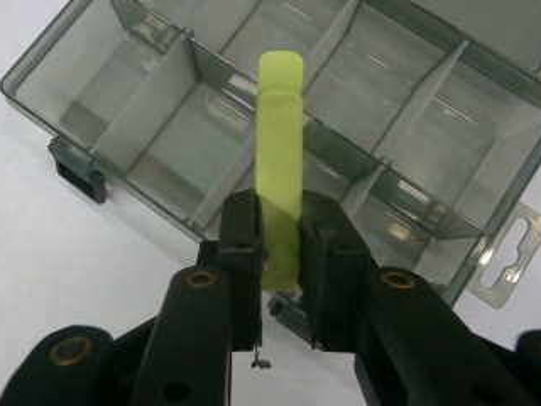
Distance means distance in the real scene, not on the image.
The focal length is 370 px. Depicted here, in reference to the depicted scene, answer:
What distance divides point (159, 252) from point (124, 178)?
5.0 centimetres

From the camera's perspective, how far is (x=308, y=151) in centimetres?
18.3

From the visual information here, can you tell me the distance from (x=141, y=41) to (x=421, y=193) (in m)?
0.15

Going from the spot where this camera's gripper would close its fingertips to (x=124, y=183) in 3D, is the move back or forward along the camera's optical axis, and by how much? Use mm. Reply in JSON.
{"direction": "forward", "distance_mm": 25}

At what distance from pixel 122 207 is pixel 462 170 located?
0.558 ft

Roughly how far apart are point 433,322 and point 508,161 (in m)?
0.12

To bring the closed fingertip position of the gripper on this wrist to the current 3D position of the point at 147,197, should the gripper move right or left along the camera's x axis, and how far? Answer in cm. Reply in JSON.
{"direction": "left", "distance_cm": 4.7}

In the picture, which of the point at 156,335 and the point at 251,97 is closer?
the point at 156,335

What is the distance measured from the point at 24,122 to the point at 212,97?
0.10m

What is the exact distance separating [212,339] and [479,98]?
0.623 feet

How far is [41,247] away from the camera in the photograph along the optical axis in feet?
0.56

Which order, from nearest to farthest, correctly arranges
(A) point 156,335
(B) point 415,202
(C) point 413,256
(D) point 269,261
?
(A) point 156,335
(D) point 269,261
(B) point 415,202
(C) point 413,256

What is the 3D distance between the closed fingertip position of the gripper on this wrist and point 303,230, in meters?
0.03

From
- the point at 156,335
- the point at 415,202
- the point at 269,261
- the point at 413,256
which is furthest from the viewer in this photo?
the point at 413,256

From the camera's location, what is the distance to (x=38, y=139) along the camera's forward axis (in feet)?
0.58

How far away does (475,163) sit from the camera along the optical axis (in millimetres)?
191

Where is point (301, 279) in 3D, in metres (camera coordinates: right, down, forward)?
(0.007, 0.018, 0.085)

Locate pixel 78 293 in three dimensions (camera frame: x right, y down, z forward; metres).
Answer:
(-0.093, 0.044, 0.171)

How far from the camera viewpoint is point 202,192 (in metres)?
0.18

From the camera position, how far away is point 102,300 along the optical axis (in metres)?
0.17

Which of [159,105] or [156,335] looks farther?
[159,105]

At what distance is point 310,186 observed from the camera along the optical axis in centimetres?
18.3

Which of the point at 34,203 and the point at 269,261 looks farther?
the point at 34,203

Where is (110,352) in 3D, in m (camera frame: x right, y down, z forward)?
(-0.026, 0.024, 0.058)

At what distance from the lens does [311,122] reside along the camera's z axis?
0.482 feet

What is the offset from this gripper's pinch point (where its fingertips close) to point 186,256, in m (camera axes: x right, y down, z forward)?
(-0.040, 0.019, 0.063)

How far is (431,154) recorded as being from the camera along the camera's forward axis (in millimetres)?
191
